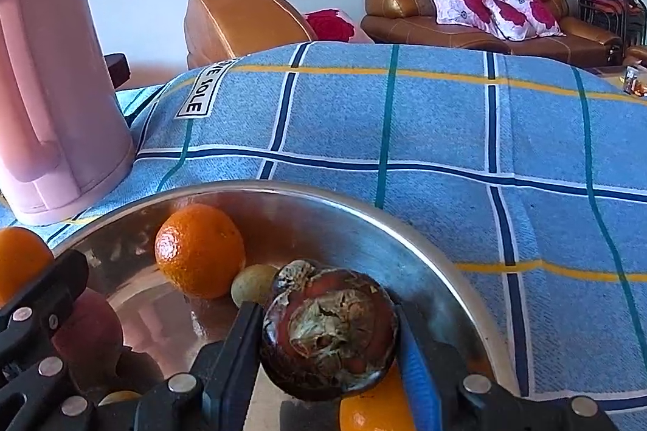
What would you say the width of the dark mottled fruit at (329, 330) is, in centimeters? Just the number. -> 4
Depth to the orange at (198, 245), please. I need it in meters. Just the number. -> 0.16
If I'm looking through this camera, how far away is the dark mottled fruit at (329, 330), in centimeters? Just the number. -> 10
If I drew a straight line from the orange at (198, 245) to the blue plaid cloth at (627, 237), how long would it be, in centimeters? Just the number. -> 25
